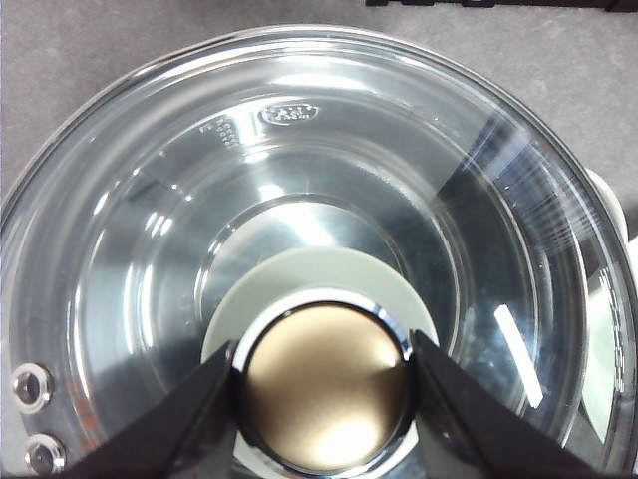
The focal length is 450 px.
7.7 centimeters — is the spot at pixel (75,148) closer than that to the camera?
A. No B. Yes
A
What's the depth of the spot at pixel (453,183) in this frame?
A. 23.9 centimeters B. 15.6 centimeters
A
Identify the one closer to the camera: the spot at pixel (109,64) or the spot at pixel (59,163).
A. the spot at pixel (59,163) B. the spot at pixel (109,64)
A
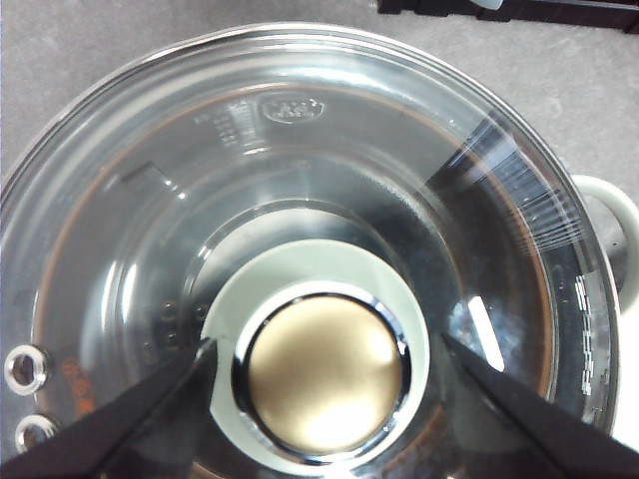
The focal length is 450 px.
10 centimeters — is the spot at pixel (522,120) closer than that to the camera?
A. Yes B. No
B
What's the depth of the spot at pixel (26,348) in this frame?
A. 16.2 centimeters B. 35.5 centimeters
A
